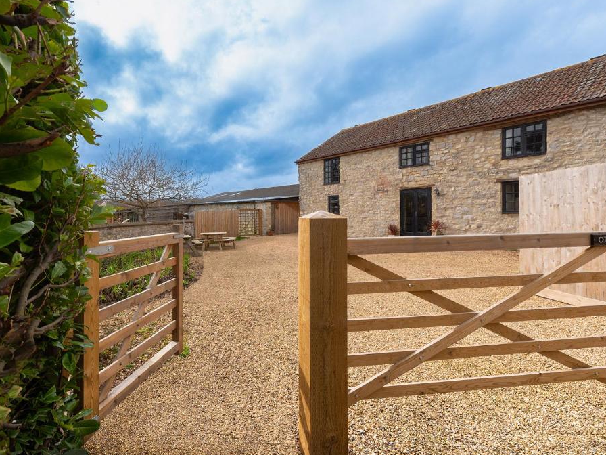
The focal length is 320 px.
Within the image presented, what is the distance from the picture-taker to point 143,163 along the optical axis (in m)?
15.5

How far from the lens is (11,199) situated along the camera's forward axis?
3.17 feet

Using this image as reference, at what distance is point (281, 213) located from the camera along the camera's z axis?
2211cm

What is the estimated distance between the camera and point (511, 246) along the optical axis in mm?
2127

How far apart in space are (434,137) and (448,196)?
2786 mm

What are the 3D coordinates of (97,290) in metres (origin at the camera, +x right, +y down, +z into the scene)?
(-1.47, 0.45, 2.35)

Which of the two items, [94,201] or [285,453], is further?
[285,453]

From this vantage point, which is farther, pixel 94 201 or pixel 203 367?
pixel 203 367

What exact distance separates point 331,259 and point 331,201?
1723 centimetres

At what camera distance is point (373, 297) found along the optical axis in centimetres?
594

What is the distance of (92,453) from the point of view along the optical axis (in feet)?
7.06

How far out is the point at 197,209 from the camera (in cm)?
2552

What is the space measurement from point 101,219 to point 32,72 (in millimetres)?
1222

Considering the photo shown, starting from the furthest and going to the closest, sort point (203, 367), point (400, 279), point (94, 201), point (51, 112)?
point (203, 367)
point (400, 279)
point (94, 201)
point (51, 112)

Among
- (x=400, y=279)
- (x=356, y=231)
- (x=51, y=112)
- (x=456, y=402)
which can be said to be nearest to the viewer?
(x=51, y=112)

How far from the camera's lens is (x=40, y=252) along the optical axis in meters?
1.43

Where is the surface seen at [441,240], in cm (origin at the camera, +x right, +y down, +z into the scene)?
(91, 9, 209)

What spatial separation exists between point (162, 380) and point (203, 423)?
35.1 inches

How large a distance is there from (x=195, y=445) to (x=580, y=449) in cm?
259

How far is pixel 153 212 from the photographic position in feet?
73.0

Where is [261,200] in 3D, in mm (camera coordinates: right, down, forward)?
(-2897, -1920, 22702)

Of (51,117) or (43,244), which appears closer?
(51,117)

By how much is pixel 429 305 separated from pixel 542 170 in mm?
9407
